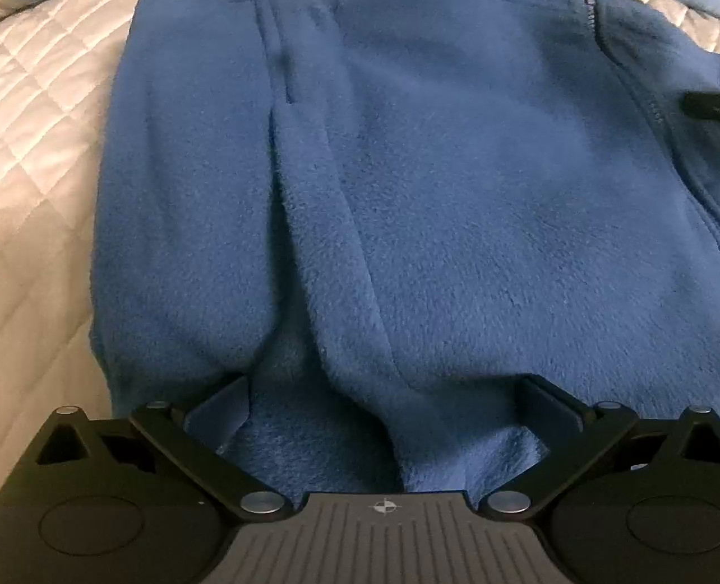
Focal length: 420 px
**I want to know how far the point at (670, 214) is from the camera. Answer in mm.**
The scene depth at the point at (670, 214) is 146 mm.

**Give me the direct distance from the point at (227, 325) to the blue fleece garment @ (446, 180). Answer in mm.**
The distance separating the point at (227, 325) and the blue fleece garment @ (446, 180) is roughly 86 mm.

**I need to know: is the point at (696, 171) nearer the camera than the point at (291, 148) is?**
no

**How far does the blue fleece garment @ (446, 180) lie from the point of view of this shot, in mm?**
In this image, the depth of the blue fleece garment @ (446, 180) is roughly 136 mm.

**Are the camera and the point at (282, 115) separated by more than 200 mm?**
no

